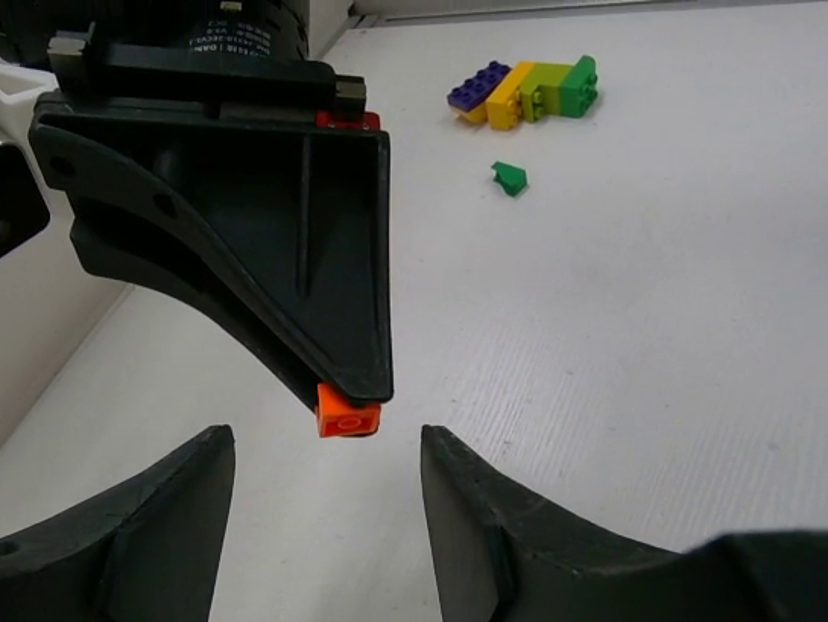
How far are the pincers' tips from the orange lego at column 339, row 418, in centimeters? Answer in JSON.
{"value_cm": 0.9}
